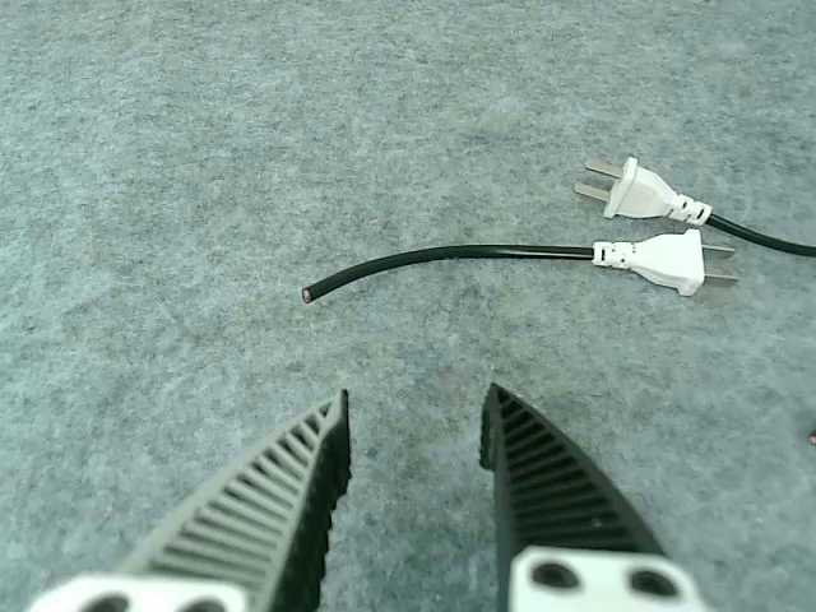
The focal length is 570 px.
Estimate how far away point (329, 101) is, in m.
0.292
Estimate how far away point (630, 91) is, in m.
0.295
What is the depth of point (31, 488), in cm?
18.1
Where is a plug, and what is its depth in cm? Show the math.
Location: (670, 260)
Edge pixels: (660, 235), (667, 285)
Size in the image = sqrt((667 - 660)^2 + (285 - 235)^2) = 50 px
True size ≈ 2.0 cm
Depth = focal length * true size / size in the image = 570 * 2.0 / 50 = 22.8 cm
